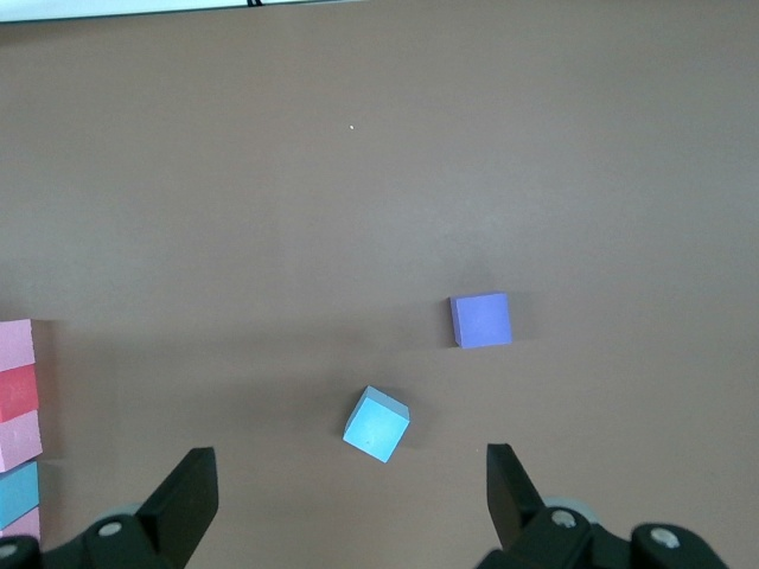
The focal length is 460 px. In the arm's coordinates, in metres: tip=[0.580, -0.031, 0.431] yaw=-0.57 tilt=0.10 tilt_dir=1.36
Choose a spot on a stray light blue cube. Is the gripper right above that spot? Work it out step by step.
Stray light blue cube: pixel (376, 424)
Going straight down, the gripper lands at: (383, 324)
Gap right in the image ≈ -0.008 m
Gap up in the image ≈ -0.114 m
Image right, in the arm's axes = (cos(yaw), sin(yaw)) = (cos(-0.57), sin(-0.57)) = (0.842, -0.540)
Image up, in the arm's axes = (-sin(yaw), cos(yaw)) = (0.540, 0.842)
Move = gap right · image right + gap up · image up = -0.008 · (0.842, -0.540) + (-0.114) · (0.540, 0.842) = (-0.068, -0.092) m
Goal = tip + move = (0.580, -0.031) + (-0.068, -0.092) = (0.512, -0.123) m
Length of the move = √((-0.068)² + (-0.092)²) = 0.114 m
Lined up (within 0.02 m)? 0.114 ≥ 0.02, so no
